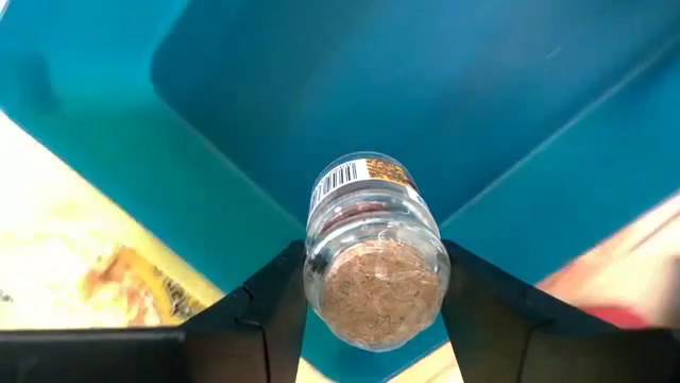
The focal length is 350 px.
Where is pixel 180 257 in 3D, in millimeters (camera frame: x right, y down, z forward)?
(-63, 24, 132)

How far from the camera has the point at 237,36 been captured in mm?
163

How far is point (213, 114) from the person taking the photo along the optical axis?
0.178 meters

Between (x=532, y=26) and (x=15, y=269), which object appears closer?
(x=532, y=26)

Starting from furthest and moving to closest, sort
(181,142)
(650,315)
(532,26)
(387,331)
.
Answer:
(650,315), (181,142), (532,26), (387,331)

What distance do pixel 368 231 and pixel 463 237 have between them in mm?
99

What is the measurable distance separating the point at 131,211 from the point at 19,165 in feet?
0.342

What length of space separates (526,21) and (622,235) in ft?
0.395

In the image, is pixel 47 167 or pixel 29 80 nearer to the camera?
pixel 29 80

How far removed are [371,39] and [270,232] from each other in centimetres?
10.4

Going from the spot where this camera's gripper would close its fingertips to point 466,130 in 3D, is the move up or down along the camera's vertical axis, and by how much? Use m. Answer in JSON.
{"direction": "up", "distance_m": 0.051}

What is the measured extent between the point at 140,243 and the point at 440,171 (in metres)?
0.155

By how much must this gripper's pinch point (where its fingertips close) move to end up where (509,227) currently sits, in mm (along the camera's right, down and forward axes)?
(62, -5, 38)

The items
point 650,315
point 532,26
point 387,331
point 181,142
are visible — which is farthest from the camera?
point 650,315

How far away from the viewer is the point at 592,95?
0.155 m

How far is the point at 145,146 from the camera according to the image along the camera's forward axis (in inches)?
6.01

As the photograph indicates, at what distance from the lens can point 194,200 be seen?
153 mm

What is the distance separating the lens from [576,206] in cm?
12.8

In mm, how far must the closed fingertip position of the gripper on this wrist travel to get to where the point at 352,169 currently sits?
28

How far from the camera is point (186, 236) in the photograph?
13.8 cm

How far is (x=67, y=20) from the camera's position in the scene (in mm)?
125

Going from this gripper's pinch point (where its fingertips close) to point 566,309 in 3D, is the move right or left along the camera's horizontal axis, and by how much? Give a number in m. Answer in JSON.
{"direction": "right", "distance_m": 0.032}

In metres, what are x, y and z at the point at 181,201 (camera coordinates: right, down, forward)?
(-0.069, 0.003, 0.147)

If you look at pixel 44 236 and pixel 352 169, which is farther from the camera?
pixel 44 236

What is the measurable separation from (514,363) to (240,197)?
0.472 ft

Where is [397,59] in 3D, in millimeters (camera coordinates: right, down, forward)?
(25, -63, 159)

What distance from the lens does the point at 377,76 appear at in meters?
0.163
